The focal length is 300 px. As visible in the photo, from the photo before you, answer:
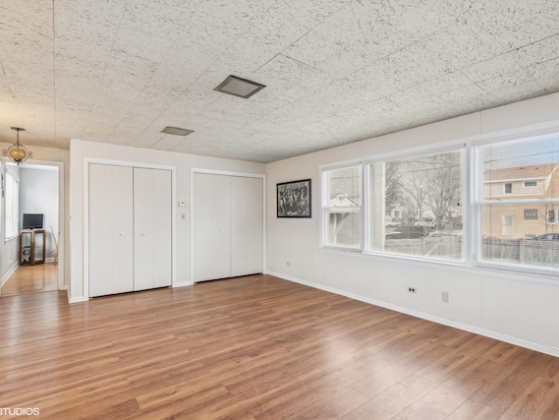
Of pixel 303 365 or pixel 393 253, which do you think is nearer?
pixel 303 365

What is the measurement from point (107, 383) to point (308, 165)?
4.43m

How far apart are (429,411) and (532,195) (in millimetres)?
2362

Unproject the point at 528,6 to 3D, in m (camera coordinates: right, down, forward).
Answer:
(1.38, -1.13, 1.70)

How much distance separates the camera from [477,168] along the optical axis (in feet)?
11.3

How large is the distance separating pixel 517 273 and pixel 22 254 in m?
10.0

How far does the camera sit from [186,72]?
2447mm

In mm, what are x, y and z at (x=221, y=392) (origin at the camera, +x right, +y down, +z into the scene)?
(-433, 1362, 2223)

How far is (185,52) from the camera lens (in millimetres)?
2144

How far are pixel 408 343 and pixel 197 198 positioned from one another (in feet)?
14.0

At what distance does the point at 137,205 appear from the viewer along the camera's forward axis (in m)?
5.09

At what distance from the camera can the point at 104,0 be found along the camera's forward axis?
1.60m

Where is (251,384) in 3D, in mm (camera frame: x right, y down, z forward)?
(-217, 1364, 2345)

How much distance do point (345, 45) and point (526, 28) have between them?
110 cm

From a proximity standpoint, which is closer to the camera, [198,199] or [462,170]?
[462,170]

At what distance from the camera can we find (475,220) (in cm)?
344

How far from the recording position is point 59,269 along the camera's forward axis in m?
5.27

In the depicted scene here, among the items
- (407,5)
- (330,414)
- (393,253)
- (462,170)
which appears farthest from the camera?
(393,253)

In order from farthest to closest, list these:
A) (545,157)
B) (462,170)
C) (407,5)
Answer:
1. (462,170)
2. (545,157)
3. (407,5)

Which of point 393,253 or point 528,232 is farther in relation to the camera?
point 393,253

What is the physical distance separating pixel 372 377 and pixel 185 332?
2018 mm

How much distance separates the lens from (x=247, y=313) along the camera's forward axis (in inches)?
158

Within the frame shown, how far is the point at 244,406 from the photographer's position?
207cm
